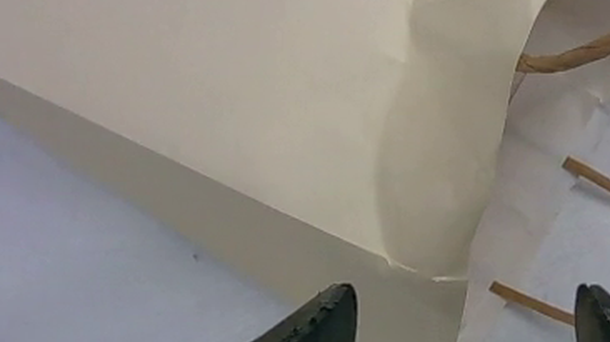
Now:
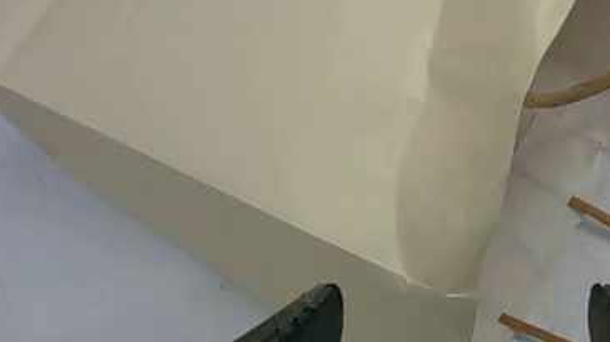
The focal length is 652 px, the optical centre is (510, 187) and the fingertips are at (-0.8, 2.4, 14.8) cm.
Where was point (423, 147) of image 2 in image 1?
[405, 115]
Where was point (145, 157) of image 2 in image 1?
[95, 126]
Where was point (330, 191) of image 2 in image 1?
[303, 164]
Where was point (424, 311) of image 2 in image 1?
[409, 293]
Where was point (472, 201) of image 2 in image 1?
[460, 176]
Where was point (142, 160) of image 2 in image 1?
[92, 129]
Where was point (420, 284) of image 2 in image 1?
[404, 266]
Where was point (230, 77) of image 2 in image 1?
[184, 34]
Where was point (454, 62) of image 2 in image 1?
[438, 17]
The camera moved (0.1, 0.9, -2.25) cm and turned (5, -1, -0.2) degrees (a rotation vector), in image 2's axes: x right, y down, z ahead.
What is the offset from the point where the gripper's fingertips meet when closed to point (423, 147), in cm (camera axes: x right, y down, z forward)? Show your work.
Same point in image 1: (405, 115)
Lens distortion: small
Corrected for the turn = (405, 115) rotated by (-5, 1, 0.2) degrees = (417, 172)
Parallax in y = 172 - 147 = 25 px
Pixels from centre = 172 - 187 = -15 px
Depth = (focal length · move down - pixels from centre · move ahead) / parallax = (652 · 0.9 - (-15) · (-2.25)) / 25 = (586.8 - 33.75) / 25 = 553.05 / 25 = 22.1 cm
Right of the camera = (x - centre x) · depth / focal length = (423 - 510) · 22.1 / 652 = -2.9 cm
Down from the camera = (y - centre y) · depth / focal length = (147 - 187) · 22.1 / 652 = -1.4 cm
From the fingertips = (right, down, depth) - fingertips = (-2.9, -1.4, 22.1) - (-0.8, 2.4, 14.8) = (-2.1, -3.8, 7.3) cm
Would the fingertips close on that exact spot? no
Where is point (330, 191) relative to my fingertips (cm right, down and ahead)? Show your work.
Same point in image 1: (303, 164)
Lens distortion: small
Corrected for the turn = (303, 164) rotated by (-5, 1, 0.2) degrees = (315, 220)
Parallax in y = 220 - 191 = 29 px
Pixels from centre = 220 - 187 = 33 px
Depth = (focal length · move down - pixels from centre · move ahead) / parallax = (652 · 0.9 - 33 · (-2.25)) / 29 = (586.8 - (-74.25)) / 29 = 661.05 / 29 = 22.8 cm
Right of the camera = (x - centre x) · depth / focal length = (330 - 510) · 22.8 / 652 = -6.3 cm
Down from the camera = (y - centre y) · depth / focal length = (191 - 187) · 22.8 / 652 = 0.1 cm
From the fingertips = (right, down, depth) - fingertips = (-6.3, 0.1, 22.8) - (-0.8, 2.4, 14.8) = (-5.5, -2.3, 8.0) cm
Would the fingertips close on that exact spot? no
